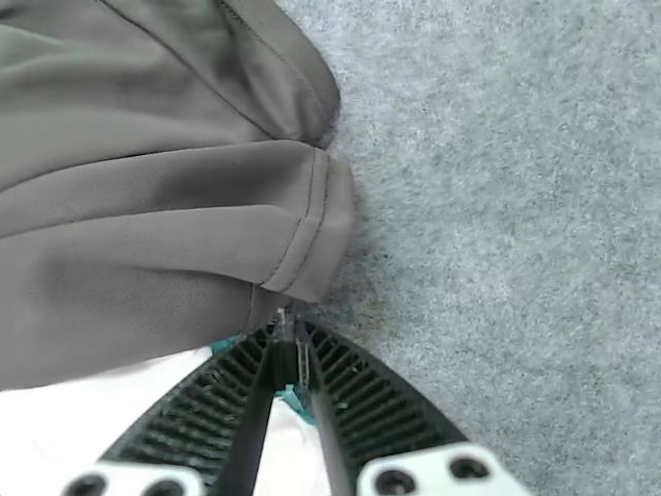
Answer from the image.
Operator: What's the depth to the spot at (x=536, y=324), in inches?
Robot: 9.7 in
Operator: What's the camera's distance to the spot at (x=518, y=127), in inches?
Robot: 9.3 in
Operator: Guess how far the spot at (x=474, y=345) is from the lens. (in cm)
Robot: 24.7 cm
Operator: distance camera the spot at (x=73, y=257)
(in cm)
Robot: 15.1 cm
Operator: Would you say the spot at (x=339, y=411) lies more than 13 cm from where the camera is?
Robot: No
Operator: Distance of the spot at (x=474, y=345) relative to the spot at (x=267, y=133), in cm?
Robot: 14.9 cm
